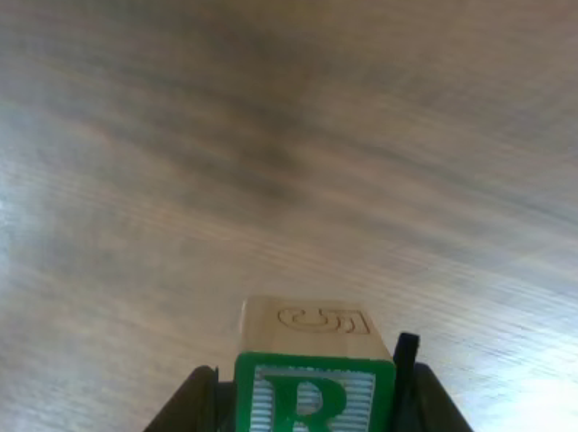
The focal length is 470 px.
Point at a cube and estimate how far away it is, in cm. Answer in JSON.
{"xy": [315, 368], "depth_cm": 8.0}
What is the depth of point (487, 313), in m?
0.155
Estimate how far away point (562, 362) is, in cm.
15.6
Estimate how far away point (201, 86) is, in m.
0.146
